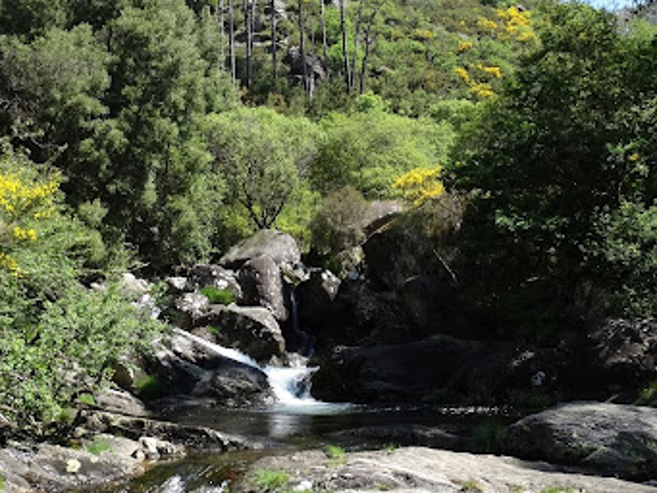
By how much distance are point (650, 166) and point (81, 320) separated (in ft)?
50.1

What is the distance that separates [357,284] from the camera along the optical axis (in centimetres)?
3004

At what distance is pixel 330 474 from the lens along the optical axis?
10476 mm

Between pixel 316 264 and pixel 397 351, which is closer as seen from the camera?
pixel 397 351

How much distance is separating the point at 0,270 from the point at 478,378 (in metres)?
12.7

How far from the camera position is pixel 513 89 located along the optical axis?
24.0m

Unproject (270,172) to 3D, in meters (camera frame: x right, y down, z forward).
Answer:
(-2.69, -3.44, 37.52)

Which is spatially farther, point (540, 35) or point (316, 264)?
point (316, 264)

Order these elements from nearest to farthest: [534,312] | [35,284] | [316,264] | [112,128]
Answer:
[35,284] < [534,312] < [112,128] < [316,264]

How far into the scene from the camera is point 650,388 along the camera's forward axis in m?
17.2

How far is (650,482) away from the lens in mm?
11127

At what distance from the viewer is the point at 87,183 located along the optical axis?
28.9 meters

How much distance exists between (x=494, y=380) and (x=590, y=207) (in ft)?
17.8

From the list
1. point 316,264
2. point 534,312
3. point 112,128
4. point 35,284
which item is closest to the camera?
point 35,284

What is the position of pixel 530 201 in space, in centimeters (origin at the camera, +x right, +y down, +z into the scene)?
(549, -126, 2277)

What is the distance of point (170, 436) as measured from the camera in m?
15.1

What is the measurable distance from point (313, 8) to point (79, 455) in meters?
61.2

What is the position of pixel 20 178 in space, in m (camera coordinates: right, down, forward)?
(-5.58, -1.24, 14.39)

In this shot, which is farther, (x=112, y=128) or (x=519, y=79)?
(x=112, y=128)

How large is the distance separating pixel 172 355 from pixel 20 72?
1096 centimetres

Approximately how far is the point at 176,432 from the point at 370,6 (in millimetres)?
63244

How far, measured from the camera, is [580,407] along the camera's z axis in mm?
13072

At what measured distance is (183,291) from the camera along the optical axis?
29199mm
